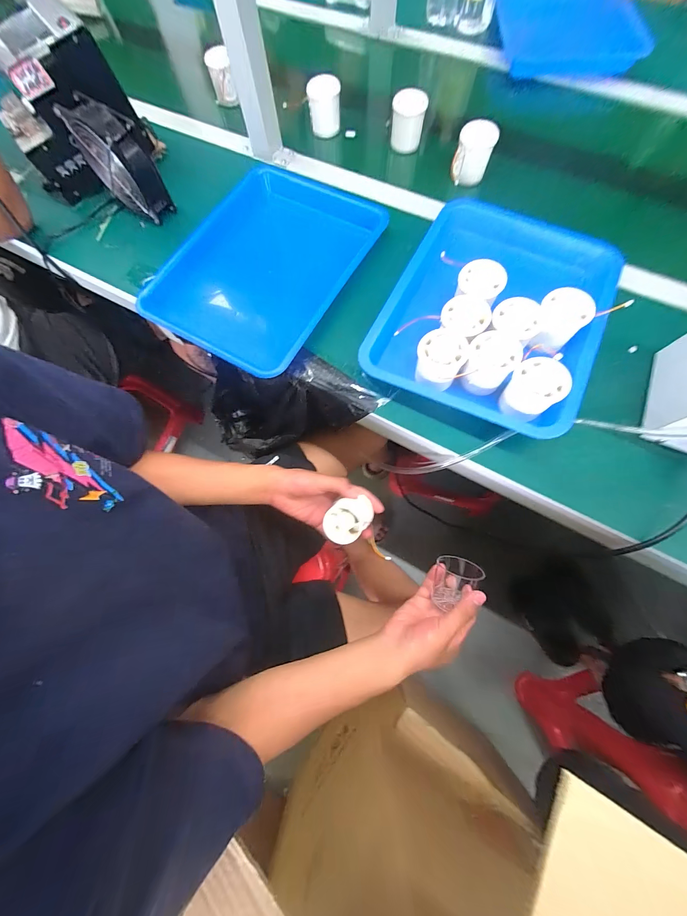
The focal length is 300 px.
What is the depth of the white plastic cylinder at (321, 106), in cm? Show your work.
Endpoints: (323, 73), (323, 139)
Physical size ≈ 11.9 cm
Size in the image = 139 - 73 = 66 px
Distance = focal length * physical size / size in the image = 300 * 11.9 / 66 = 54.1 cm
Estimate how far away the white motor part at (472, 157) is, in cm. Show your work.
Endpoints: (485, 119), (462, 187)
Physical size ≈ 11.7 cm
Size in the image = sqrt((485 - 462)^2 + (187 - 119)^2) = 72 px
Distance = focal length * physical size / size in the image = 300 * 11.7 / 72 = 48.8 cm
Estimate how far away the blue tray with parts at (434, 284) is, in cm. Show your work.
Endpoints: (392, 289), (597, 356)
Physical size ≈ 28.6 cm
Size in the image = sqrt((597 - 392)^2 + (356 - 289)^2) = 216 px
Distance = focal length * physical size / size in the image = 300 * 28.6 / 216 = 39.7 cm
